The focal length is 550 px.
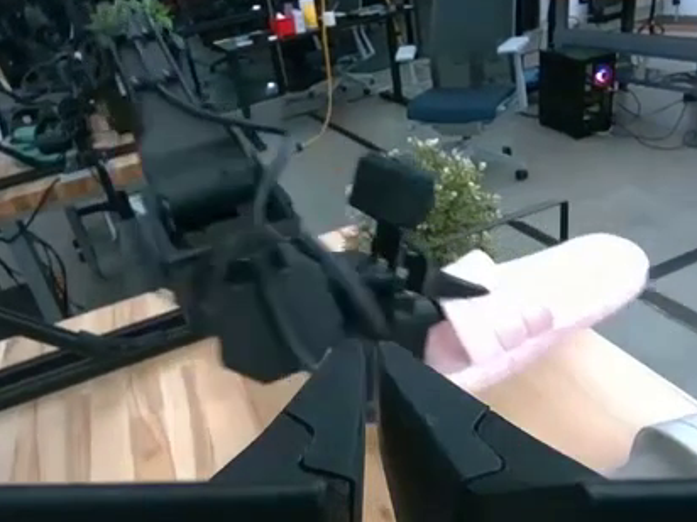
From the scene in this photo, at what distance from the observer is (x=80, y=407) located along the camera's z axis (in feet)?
2.273

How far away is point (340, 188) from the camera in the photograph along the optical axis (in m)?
3.785

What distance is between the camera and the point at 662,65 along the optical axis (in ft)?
13.442

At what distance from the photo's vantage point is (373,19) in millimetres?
5194

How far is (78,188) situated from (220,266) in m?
1.635

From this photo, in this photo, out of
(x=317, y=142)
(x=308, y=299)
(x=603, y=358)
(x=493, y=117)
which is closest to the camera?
(x=308, y=299)

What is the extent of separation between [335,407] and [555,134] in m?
4.531

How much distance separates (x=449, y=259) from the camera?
2.093 ft

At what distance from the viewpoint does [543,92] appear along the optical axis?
4279mm

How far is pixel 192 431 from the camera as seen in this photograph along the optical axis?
0.623m

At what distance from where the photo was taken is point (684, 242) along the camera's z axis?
2.637 m

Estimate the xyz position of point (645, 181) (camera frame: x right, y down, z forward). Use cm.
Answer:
(173.5, -46.4, 327.1)

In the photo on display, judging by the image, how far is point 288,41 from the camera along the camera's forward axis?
17.198ft

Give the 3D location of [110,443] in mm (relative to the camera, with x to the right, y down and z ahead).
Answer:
(-278, 213, 627)

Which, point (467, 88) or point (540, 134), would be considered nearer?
point (467, 88)

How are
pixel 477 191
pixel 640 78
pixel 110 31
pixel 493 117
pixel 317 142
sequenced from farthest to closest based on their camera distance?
pixel 317 142
pixel 640 78
pixel 493 117
pixel 477 191
pixel 110 31

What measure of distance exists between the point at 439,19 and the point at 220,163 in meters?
3.484

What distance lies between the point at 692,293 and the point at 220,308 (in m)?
2.517

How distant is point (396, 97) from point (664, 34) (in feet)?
8.044

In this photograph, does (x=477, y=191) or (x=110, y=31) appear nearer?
(x=110, y=31)

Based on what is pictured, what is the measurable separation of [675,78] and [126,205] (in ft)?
12.242

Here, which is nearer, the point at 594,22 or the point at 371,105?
the point at 594,22

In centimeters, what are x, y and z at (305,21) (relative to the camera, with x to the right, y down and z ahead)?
(-40.0, -221.1, 507.8)
